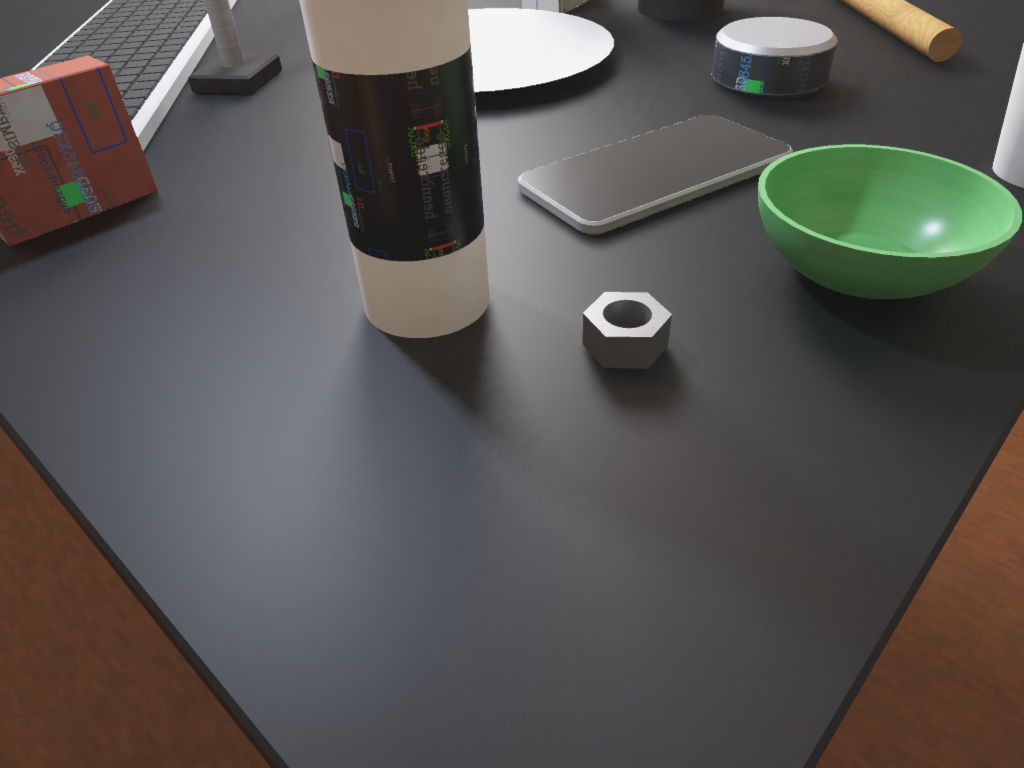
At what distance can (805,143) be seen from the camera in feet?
1.538

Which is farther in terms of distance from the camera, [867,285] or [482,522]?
[867,285]

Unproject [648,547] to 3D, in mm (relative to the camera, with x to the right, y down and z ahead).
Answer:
(45, 53, 238)

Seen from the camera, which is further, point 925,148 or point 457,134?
point 925,148

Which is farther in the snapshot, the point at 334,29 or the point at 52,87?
the point at 52,87

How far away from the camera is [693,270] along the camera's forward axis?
14.24 inches

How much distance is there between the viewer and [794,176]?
1.212 ft

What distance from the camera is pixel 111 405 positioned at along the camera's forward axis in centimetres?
30.3

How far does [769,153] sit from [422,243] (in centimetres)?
25.3

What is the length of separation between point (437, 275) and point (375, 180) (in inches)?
1.89

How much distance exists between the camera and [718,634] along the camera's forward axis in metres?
0.214

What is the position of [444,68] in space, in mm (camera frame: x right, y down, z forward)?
(-24, -113, 261)

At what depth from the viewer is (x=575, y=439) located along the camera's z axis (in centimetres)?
27.7

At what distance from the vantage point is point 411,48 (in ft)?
0.821

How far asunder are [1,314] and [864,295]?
40.7cm

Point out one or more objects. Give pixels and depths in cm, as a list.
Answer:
- phone (650, 172): 42.8 cm
- can (773, 57): 50.7 cm

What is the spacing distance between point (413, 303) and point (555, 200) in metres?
0.130

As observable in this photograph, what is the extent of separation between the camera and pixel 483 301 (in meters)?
0.339
